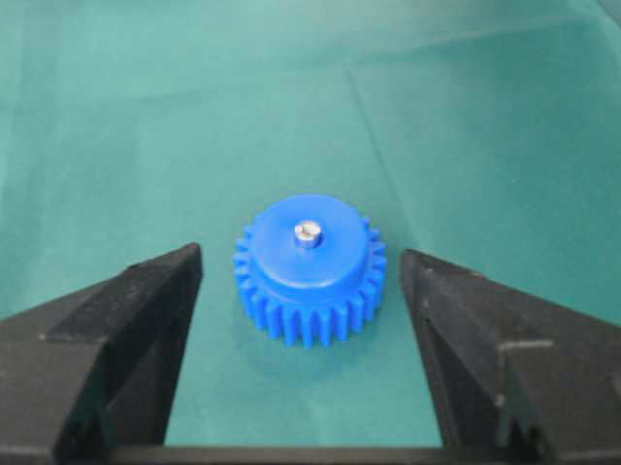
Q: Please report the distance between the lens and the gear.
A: 0.308 meters or so.
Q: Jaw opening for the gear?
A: It measures about 0.077 meters.
